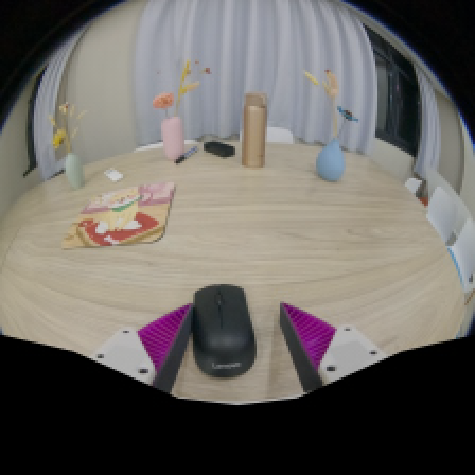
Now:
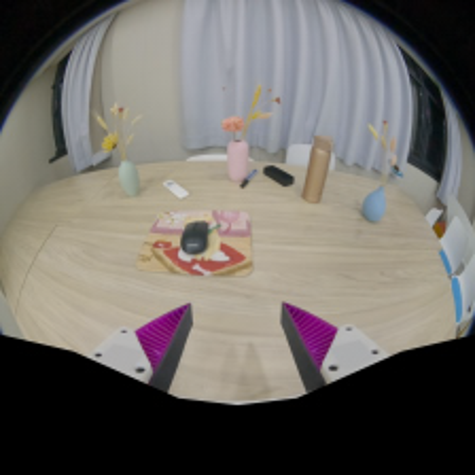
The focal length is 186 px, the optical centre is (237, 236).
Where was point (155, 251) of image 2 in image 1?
[79, 229]
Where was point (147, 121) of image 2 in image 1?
[104, 123]
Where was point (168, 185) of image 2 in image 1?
[108, 173]
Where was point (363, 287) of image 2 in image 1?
[322, 247]
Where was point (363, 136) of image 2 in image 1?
[323, 113]
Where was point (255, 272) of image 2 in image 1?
[166, 236]
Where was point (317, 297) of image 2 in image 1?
[246, 261]
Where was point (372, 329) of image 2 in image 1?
[344, 304]
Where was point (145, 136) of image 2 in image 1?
[102, 138]
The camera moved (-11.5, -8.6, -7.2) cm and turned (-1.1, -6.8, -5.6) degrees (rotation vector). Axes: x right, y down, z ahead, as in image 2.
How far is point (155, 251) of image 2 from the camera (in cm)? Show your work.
In image 1: (79, 229)
Lens distortion: too large to triangulate
Estimated depth ≈ 39.7 cm
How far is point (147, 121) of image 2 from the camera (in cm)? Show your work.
In image 1: (104, 123)
Lens distortion: too large to triangulate
Estimated depth ≈ 99.0 cm
